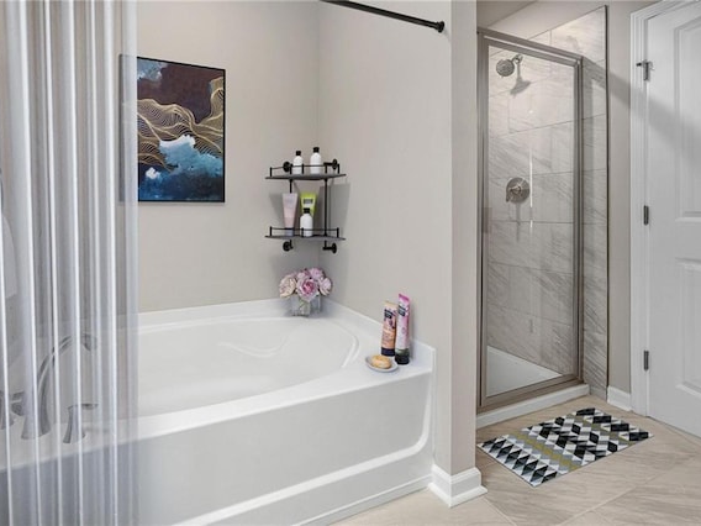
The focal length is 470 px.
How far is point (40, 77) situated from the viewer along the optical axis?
1.09m

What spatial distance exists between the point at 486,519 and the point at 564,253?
5.28 feet

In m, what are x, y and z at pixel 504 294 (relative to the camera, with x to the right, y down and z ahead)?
(0.84, 0.17, 2.57)

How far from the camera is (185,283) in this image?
8.47 ft

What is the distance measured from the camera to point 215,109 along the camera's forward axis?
258 centimetres

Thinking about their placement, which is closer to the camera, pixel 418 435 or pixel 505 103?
pixel 418 435

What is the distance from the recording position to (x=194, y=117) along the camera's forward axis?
253cm

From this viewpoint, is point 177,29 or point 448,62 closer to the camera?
point 448,62

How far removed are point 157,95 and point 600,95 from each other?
2409mm

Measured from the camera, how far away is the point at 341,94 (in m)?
2.60

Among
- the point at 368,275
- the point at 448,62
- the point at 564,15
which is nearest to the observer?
the point at 448,62

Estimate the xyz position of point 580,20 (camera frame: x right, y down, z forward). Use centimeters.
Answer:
(134, -142, 275)

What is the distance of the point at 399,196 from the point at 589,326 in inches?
60.8

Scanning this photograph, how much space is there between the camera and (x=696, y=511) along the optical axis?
69.1 inches

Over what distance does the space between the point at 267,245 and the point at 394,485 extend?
4.99 ft

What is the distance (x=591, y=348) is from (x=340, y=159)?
72.7 inches

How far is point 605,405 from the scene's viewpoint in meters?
2.67

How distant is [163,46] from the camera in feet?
8.04

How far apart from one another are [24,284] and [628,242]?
2.69 m

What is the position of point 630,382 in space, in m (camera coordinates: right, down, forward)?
(1.54, 0.66, 2.59)

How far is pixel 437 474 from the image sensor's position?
74.8 inches

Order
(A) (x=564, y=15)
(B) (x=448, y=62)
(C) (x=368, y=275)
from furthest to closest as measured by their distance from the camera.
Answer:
(A) (x=564, y=15)
(C) (x=368, y=275)
(B) (x=448, y=62)
